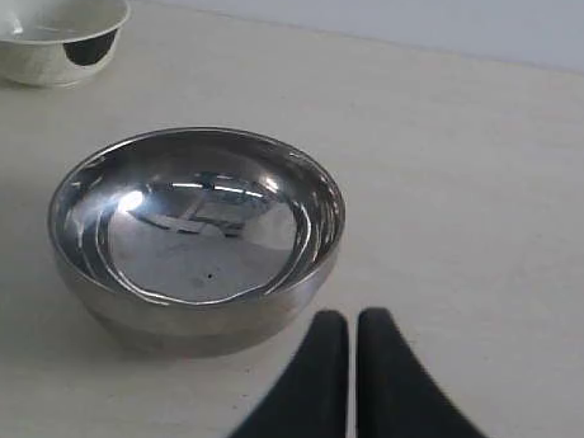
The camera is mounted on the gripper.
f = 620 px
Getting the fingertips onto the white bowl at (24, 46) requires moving 230 millimetres to the left, 10 millimetres up and 354 millimetres forward.
